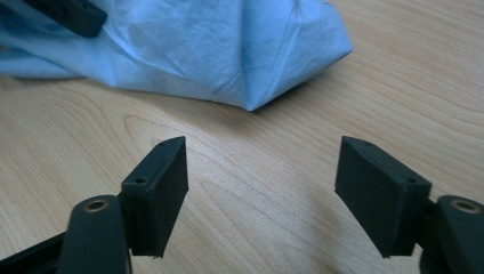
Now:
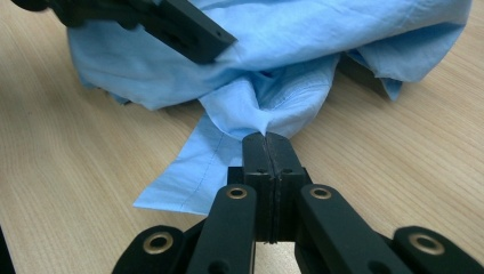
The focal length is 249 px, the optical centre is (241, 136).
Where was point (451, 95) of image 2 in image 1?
[358, 24]
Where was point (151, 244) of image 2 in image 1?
on the gripper
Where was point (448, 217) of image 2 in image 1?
hidden
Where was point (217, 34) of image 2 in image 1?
moved
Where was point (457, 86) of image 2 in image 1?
[364, 14]
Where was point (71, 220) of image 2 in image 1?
out of view
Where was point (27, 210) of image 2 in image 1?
out of view
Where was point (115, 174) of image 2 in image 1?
out of view
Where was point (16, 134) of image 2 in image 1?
out of view
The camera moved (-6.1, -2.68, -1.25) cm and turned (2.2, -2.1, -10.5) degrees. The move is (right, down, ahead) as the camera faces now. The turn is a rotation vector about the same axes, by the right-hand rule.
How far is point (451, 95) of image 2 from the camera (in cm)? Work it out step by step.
Same point in image 1: (358, 24)
Lens distortion: small
With the camera's turn undone = (358, 24) rotated by (-2.2, 2.1, 10.5) degrees = (385, 57)
Disparity in x = 385 - 451 = -66 px
Pixels from centre = 385 - 241 = 144 px
Depth = (focal length * move right - pixels from centre * move ahead) / disparity = (249 * (-6.1) - 144 * (-1.25)) / (-66) = (-1518.9 - (-180)) / (-66) = -1338.9 / (-66) = 20.3 cm
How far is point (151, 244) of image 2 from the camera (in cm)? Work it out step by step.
Same point in image 1: it moves with the camera, so can't triangulate
Estimated depth ≈ 5.5 cm
